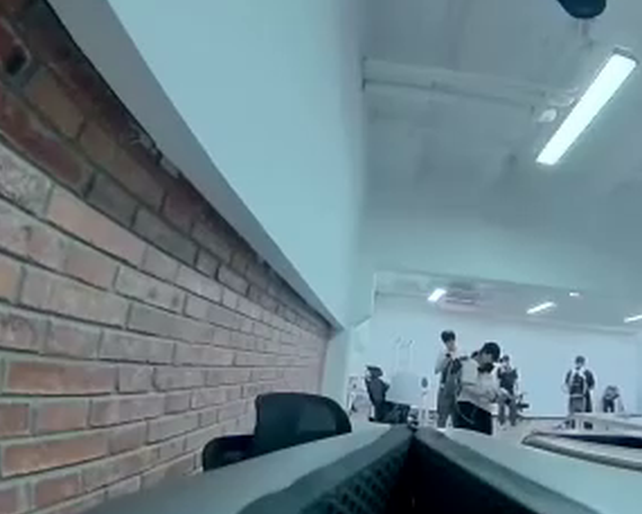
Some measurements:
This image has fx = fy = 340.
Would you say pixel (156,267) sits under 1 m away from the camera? Yes.
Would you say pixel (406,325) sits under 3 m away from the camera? No.
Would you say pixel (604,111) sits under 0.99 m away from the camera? No.
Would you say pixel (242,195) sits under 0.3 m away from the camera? No.
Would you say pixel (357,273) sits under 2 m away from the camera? No.
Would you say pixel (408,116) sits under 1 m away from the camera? No.
